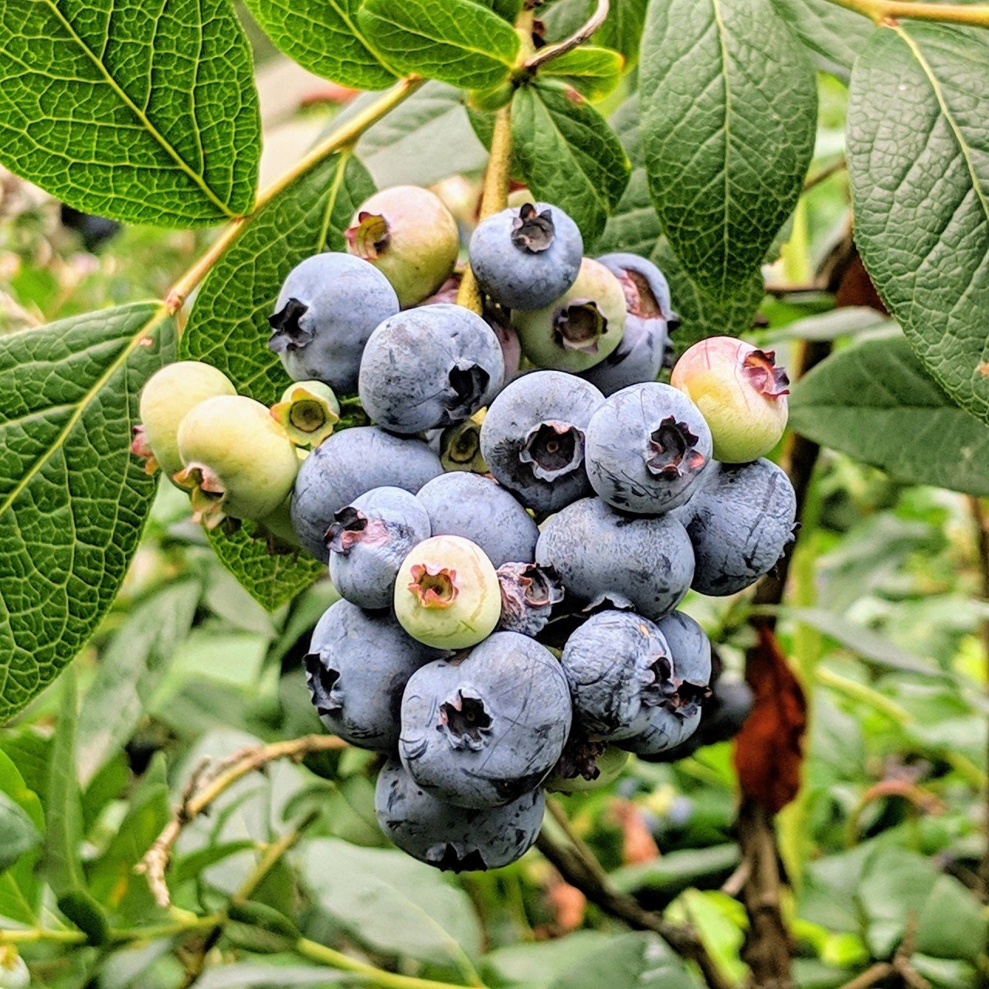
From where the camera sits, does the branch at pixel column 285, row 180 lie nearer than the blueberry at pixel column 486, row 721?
No

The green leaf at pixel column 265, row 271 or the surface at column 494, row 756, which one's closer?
surface at column 494, row 756

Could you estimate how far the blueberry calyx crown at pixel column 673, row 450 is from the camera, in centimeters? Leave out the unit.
16

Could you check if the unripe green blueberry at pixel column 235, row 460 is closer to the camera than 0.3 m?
Yes

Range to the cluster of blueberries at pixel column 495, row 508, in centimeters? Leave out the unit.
16

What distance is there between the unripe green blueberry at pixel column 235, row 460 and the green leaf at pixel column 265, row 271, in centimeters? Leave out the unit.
5

